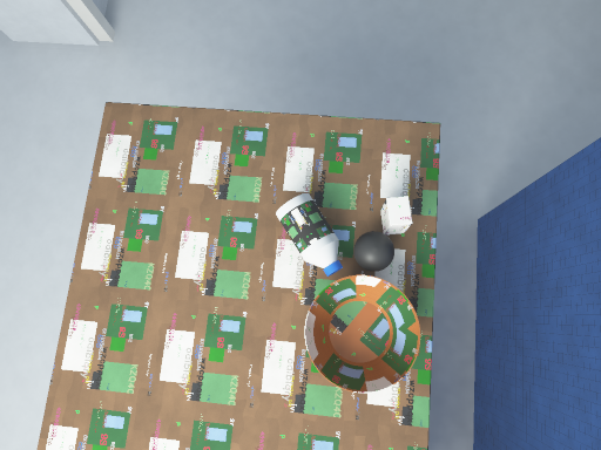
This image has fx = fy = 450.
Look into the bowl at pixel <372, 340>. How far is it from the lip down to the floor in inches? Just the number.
2.5
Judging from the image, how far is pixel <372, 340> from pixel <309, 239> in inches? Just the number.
7.8
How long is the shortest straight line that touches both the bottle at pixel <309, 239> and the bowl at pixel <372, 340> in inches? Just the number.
0.8
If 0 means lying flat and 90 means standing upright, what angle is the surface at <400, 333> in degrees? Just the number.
57
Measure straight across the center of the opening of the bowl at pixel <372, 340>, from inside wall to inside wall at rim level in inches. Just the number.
6.8
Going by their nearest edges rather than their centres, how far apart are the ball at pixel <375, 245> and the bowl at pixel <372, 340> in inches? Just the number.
0.8
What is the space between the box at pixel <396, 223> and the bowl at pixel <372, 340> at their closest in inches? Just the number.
3.2
